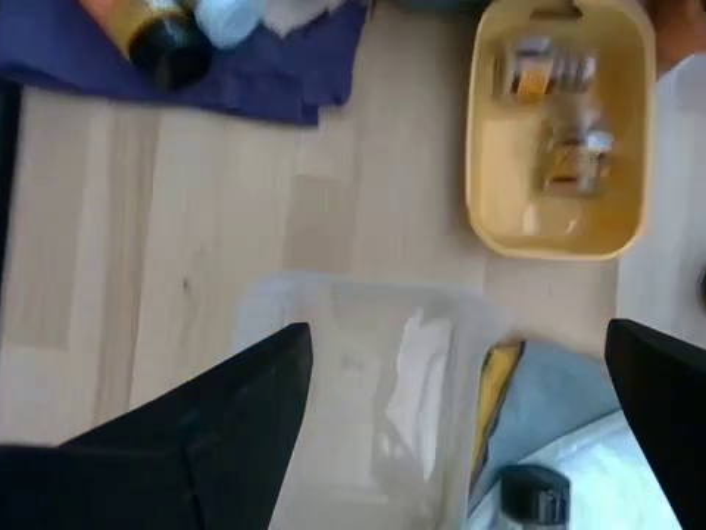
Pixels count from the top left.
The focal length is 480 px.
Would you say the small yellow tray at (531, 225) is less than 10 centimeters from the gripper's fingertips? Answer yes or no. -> No
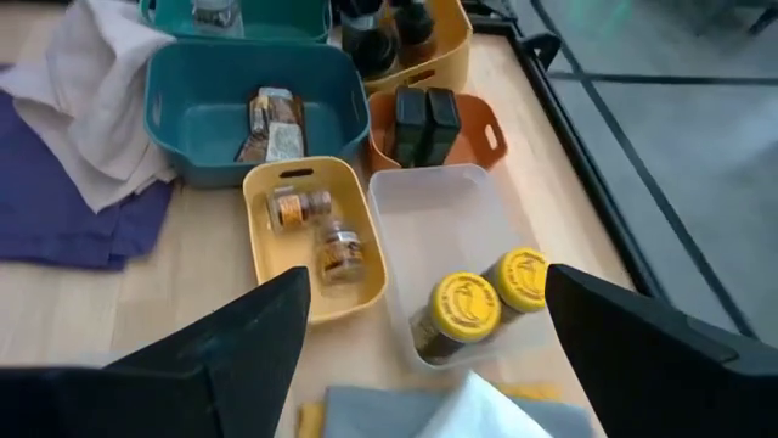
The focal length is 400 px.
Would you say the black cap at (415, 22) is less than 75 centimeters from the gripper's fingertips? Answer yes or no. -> Yes
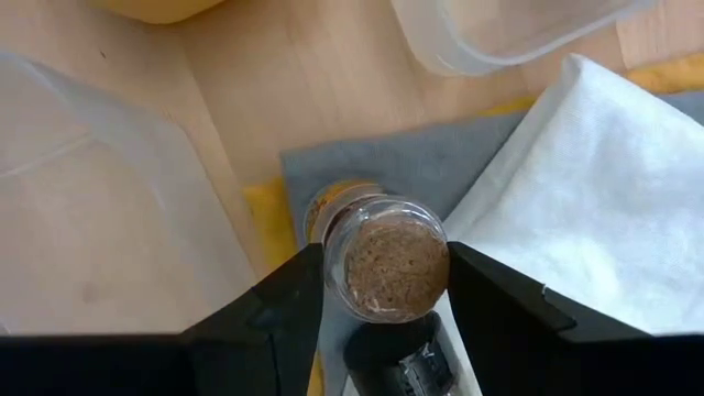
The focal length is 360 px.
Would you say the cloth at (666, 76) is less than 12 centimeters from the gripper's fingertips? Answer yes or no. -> No
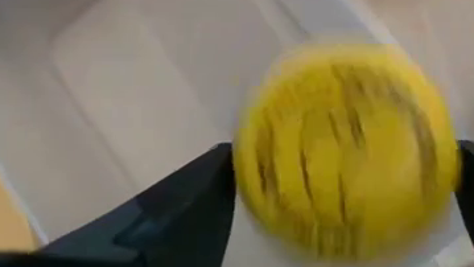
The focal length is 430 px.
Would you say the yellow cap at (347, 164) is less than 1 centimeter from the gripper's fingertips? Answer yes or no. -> No
